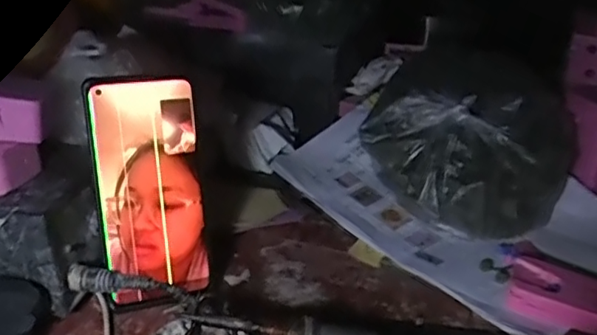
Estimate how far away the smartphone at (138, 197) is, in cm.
40.9
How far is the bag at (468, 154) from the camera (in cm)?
54.4
